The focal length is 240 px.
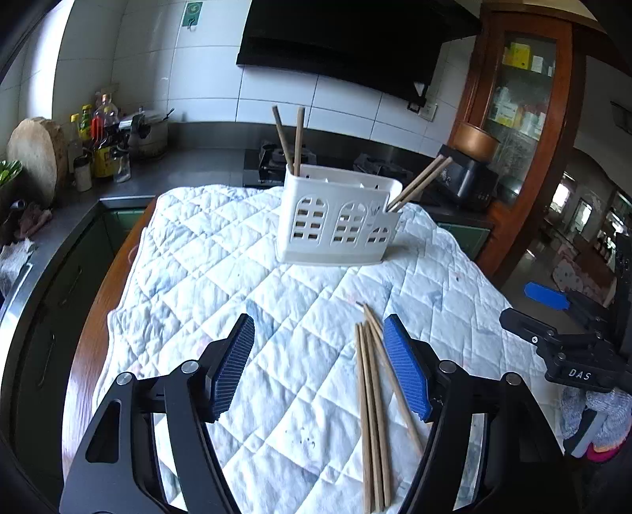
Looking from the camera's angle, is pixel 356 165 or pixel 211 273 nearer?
pixel 211 273

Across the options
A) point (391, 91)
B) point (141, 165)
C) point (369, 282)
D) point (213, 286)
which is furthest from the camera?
point (391, 91)

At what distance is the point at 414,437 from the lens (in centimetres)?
18.9

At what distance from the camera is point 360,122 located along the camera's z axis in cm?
105.5

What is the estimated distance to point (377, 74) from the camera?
848mm

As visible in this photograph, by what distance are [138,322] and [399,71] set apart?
4.125 ft

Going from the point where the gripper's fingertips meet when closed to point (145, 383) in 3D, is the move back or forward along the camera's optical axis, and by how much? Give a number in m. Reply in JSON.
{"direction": "back", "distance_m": 0.066}

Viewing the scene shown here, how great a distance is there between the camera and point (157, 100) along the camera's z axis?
724 mm

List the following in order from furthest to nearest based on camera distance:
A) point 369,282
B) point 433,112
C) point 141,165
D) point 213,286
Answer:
point 433,112
point 141,165
point 369,282
point 213,286

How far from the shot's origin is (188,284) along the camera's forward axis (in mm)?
306

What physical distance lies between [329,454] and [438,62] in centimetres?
155.0

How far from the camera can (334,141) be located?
106.7 centimetres

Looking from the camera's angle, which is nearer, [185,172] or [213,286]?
[213,286]

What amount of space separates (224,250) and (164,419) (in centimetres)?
27.5

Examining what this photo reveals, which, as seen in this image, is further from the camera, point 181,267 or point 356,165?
point 356,165

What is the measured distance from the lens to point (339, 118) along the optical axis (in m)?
1.020

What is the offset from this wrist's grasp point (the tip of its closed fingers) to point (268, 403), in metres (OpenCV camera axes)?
(-0.050, 0.112, 0.077)

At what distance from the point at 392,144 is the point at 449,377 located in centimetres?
131.4

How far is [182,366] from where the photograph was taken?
2.75 inches

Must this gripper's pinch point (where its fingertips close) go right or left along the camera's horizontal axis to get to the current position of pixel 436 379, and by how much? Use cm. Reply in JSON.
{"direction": "right", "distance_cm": 4.1}

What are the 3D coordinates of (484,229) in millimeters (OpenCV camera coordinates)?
(777, -121, 953)

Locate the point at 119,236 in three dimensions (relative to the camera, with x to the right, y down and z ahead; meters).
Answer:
(-0.597, -0.057, 0.549)

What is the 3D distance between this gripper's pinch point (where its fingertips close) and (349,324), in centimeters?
19.5

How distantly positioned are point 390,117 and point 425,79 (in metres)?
0.291

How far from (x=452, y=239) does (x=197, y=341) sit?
62.3cm

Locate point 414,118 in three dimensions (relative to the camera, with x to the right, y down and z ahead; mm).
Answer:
(510, -736, 1083)

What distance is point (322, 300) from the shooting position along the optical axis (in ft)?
1.109
